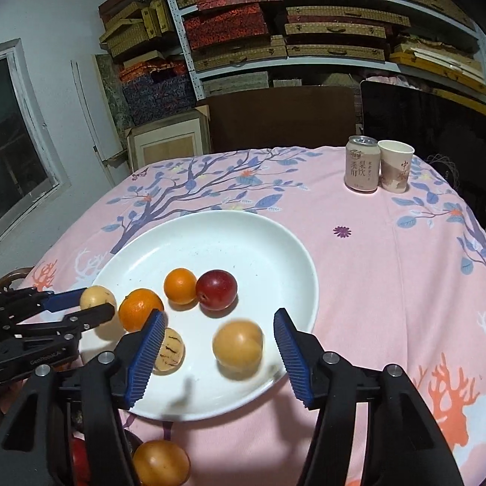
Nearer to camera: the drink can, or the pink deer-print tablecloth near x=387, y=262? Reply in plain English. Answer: In the comparison between the drink can and the pink deer-print tablecloth, the closer to the camera is the pink deer-print tablecloth.
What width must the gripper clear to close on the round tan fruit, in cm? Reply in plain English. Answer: Width-wise, the round tan fruit comes in at 3.7 centimeters.
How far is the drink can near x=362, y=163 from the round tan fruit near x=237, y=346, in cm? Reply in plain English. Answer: The segment joining the drink can and the round tan fruit has a length of 34.3 centimeters.
